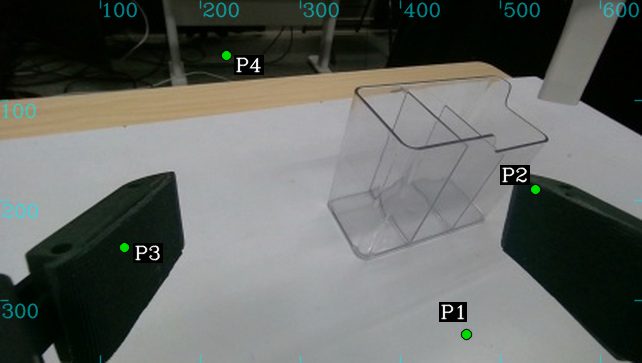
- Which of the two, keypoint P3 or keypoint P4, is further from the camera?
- keypoint P4
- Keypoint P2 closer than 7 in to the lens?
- yes
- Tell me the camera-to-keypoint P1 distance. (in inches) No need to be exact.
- approximately 8 in
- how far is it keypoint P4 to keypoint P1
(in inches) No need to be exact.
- approximately 73 in
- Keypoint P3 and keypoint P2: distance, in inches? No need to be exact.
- approximately 4 in
